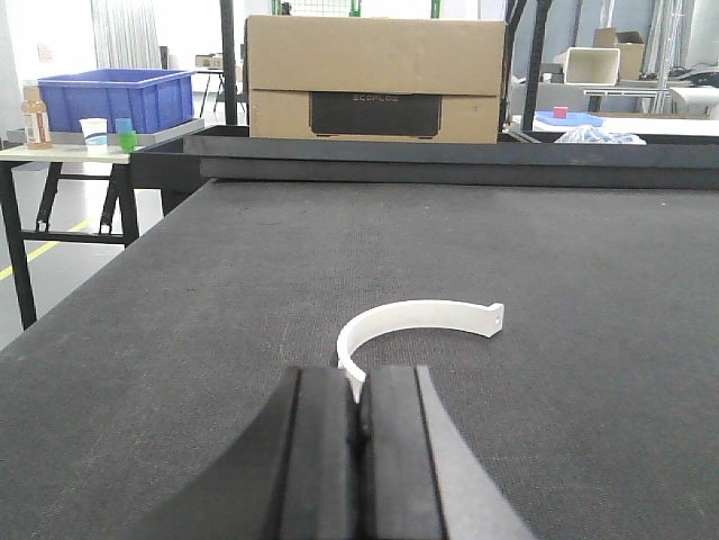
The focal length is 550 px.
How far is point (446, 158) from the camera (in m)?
1.022
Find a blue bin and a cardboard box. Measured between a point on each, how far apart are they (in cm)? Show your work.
Blue bin: at (148, 96), depth ≈ 162.5 cm
Cardboard box: at (357, 79), depth ≈ 101.2 cm
Gap across the image ≈ 61.3 cm
Depth gap = 162.5 - 101.2 = 61.3 cm
Total distance = sqrt(gap across the image^2 + depth gap^2) = sqrt(61.3^2 + 61.3^2) = 86.7 cm
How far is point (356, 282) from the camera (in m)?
0.602
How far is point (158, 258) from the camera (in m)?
0.674
